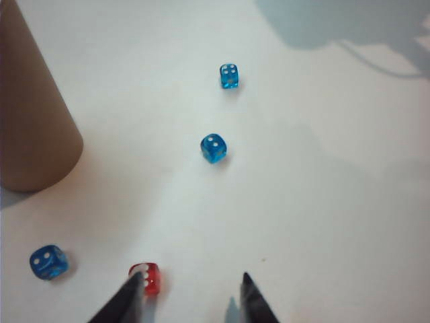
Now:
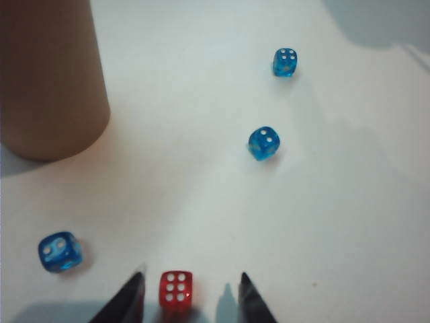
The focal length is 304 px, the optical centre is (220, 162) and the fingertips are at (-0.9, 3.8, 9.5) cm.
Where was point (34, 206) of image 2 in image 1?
[27, 228]
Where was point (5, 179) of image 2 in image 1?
[4, 210]
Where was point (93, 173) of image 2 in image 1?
[72, 195]
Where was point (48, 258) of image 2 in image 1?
[38, 267]
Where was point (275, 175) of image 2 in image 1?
[226, 174]
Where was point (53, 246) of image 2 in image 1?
[41, 257]
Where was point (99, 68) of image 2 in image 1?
[66, 109]
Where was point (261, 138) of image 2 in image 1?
[208, 144]
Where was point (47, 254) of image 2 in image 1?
[37, 264]
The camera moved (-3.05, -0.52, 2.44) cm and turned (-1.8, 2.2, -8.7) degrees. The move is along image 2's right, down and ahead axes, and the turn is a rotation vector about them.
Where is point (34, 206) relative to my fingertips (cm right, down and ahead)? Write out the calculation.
Match in image 1: (27, 228)
Lens distortion: small
Corrected for the turn = (27, 228) rotated by (1.8, -2.2, 8.7) degrees = (4, 188)
Shift in x = 4 - 34 = -30 px
Pixels from centre = 4 - 220 = -216 px
Depth = (focal length · move right - pixels from centre · move ahead) / shift = (304 · (-3.05) - (-216) · 2.44) / (-30) = (-927.2 - (-527.04)) / (-30) = -400.16 / (-30) = 13.3 cm
Right of the camera = (x - centre x) · depth / focal length = (34 - 220) · 13.3 / 304 = -8.1 cm
Down from the camera = (y - centre y) · depth / focal length = (206 - 162) · 13.3 / 304 = 1.9 cm
Offset = (right, down, depth) - fingertips = (-8.1, 1.9, 13.3) - (-0.9, 3.8, 9.5) = (-7.2, -1.9, 3.8) cm
Would the fingertips close on that exact spot? no
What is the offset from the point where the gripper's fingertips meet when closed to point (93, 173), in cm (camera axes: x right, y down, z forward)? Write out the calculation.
Match in image 1: (72, 195)
Lens distortion: small
Corrected for the turn = (72, 195) rotated by (1.8, -2.2, 8.7) degrees = (55, 162)
Shift in x = 55 - 93 = -38 px
Pixels from centre = 55 - 220 = -165 px
Depth = (focal length · move right - pixels from centre · move ahead) / shift = (304 · (-3.05) - (-165) · 2.44) / (-38) = (-927.2 - (-402.6)) / (-38) = -524.6 / (-38) = 13.8 cm
Right of the camera = (x - centre x) · depth / focal length = (93 - 220) · 13.8 / 304 = -5.8 cm
Down from the camera = (y - centre y) · depth / focal length = (173 - 162) · 13.8 / 304 = 0.5 cm
Offset = (right, down, depth) - fingertips = (-5.8, 0.5, 13.8) - (-0.9, 3.8, 9.5) = (-4.9, -3.3, 4.3) cm
Would the fingertips close on that exact spot? no
